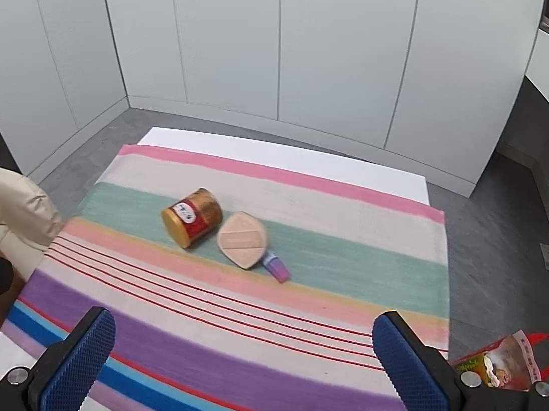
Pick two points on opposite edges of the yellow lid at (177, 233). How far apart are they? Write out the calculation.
Physical size ≈ 5.6 cm
Endpoints: (166, 208), (185, 248)
Size in the image = √((185 − 166)² + (248 − 208)²) = 44 px
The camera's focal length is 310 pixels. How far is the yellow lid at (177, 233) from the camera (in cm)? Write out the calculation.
Distance = focal length × physical size ÷ size in the image = 310 × 5.6 ÷ 44 = 39.5 cm
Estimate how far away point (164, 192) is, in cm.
47.6
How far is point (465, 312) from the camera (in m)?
0.760
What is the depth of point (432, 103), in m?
0.900
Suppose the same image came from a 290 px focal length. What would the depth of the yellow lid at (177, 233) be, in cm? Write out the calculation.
Distance = focal length × physical size ÷ size in the image = 290 × 5.6 ÷ 44 = 36.9 cm
